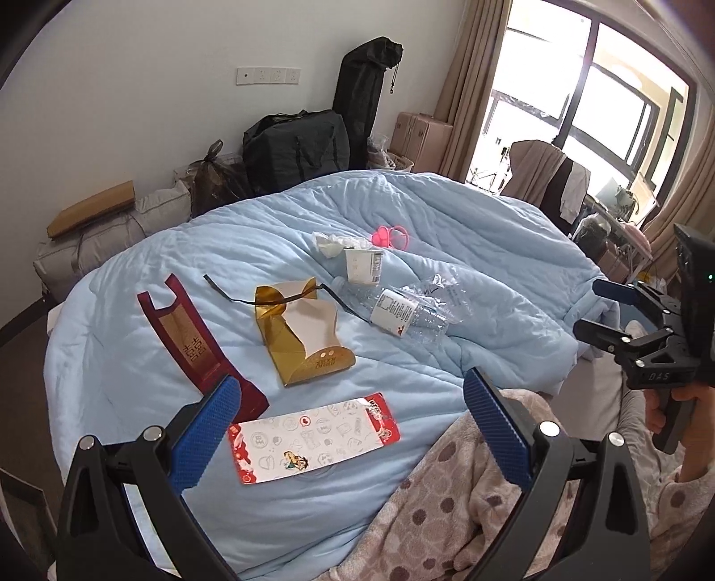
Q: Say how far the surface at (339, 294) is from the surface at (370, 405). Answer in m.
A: 0.199 m.
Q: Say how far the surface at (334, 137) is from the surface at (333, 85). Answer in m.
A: 0.378 m.
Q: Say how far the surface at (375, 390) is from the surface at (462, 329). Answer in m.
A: 0.223 m.
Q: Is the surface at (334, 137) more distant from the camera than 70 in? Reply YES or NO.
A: NO.
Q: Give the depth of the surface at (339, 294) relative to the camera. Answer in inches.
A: 18.2 in.
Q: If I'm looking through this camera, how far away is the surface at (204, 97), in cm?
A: 79.8 cm.
